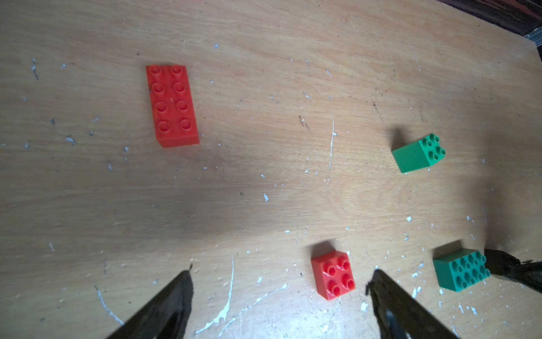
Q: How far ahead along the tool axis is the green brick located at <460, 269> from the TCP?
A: about 9.3 cm
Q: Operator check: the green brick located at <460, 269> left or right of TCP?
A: right
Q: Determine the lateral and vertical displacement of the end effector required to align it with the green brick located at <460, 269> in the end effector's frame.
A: 22.3 cm to the right, then 11.5 cm down
